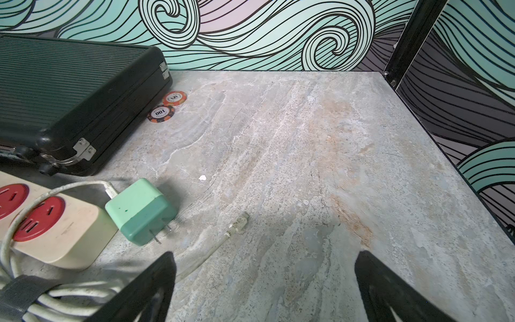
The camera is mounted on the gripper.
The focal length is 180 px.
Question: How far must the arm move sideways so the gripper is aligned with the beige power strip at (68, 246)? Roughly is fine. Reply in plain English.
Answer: With respect to the gripper tips, the lateral displacement of the beige power strip at (68, 246) is 6 in left.

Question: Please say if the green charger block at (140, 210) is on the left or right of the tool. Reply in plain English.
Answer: With the gripper as reference, the green charger block at (140, 210) sits to the left.

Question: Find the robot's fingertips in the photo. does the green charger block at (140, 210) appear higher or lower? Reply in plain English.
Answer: In the photo, the green charger block at (140, 210) appears higher than the robot's fingertips.

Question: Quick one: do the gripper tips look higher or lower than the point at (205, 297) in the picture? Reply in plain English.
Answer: In the picture, the gripper tips appear higher than the point at (205, 297).

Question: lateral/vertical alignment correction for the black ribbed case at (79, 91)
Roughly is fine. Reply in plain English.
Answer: The alignment correction needed for the black ribbed case at (79, 91) in the gripper's own frame is 9 in left and 2 in up.

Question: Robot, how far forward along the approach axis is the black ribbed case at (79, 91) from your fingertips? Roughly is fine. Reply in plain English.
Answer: For the fingertips to be even with the black ribbed case at (79, 91), the arm must advance 6 in.

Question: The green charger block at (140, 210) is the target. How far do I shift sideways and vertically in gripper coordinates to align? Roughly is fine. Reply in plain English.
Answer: In the gripper's own frame, pointing the fingers straight at the green charger block at (140, 210) calls for a shift of 4 in left and 1 in down.

